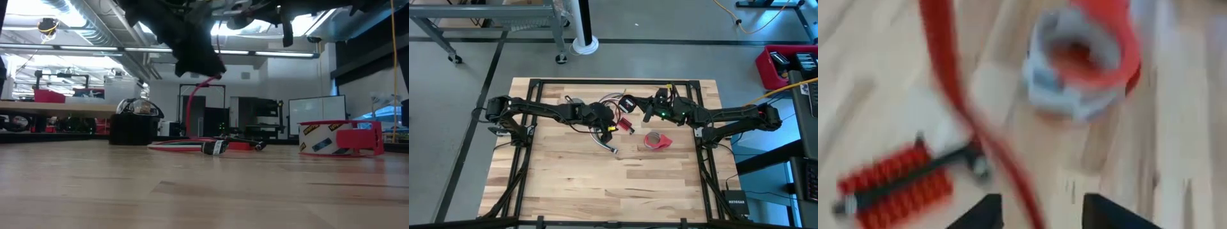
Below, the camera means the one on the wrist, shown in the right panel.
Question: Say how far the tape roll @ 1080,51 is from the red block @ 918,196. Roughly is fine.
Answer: 20 cm

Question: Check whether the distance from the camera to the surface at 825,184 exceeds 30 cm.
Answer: Nope

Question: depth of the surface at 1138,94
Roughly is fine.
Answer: 35 cm

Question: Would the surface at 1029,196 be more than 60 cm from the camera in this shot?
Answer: Nope

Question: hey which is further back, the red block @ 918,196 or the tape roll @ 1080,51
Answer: The tape roll

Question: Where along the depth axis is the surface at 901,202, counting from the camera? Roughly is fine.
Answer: 23 cm

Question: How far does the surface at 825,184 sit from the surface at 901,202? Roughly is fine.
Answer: 6 cm

